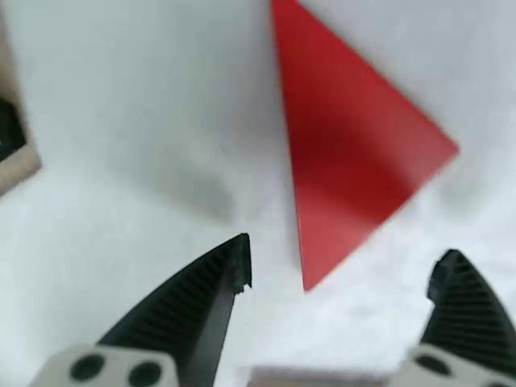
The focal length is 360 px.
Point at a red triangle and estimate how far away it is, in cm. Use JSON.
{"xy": [347, 161], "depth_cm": 12.2}
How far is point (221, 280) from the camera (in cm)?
10.6
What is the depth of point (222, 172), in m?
0.13
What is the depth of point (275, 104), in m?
0.12
